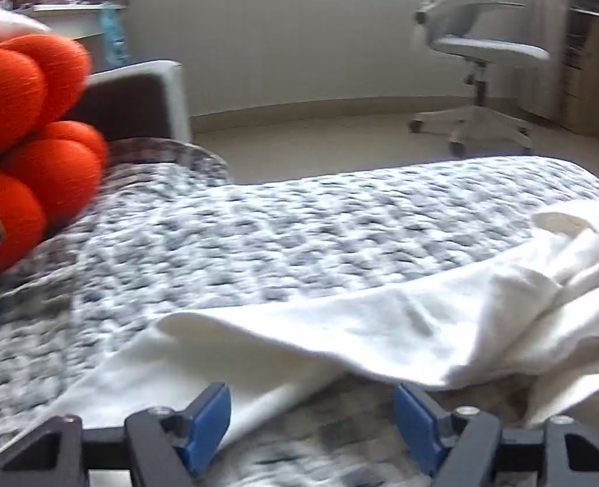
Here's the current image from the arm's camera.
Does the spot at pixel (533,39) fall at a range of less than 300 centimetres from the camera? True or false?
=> True.
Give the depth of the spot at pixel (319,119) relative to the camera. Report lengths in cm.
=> 219.1 centimetres.
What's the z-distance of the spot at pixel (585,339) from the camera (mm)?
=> 192 millimetres.
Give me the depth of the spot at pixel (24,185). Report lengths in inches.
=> 15.8 inches.
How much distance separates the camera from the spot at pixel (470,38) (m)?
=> 1.933 metres.
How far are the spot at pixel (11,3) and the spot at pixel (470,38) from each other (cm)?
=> 215.0 centimetres.
